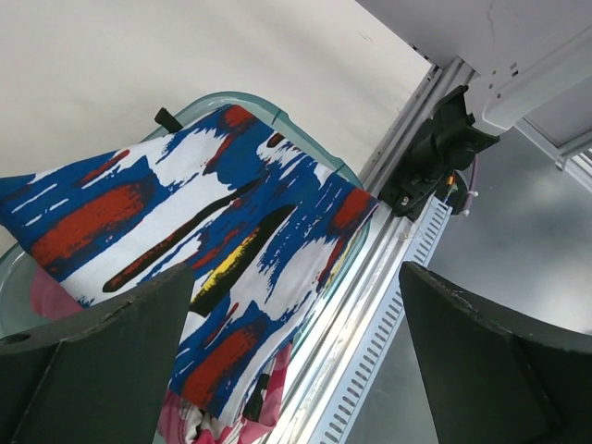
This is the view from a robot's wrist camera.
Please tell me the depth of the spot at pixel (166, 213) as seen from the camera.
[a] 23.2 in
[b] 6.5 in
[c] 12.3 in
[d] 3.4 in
c
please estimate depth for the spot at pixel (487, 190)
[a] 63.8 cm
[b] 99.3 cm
a
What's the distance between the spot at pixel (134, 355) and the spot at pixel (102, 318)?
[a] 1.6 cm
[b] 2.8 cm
a
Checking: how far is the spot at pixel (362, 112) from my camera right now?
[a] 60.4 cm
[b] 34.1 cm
a
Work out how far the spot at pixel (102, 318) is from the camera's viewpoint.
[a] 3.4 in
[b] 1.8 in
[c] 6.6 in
a
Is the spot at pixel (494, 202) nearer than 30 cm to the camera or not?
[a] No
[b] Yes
a
